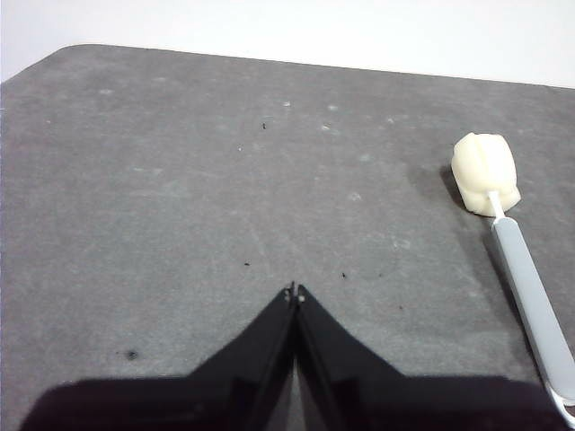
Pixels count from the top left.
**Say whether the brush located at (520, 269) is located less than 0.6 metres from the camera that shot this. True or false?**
true

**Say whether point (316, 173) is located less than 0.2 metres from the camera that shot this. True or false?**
false

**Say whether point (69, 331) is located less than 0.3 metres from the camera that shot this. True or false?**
true

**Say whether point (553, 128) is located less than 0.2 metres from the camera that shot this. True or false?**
false

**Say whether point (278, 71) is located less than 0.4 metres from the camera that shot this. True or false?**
false

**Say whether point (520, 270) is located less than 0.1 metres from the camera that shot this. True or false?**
false

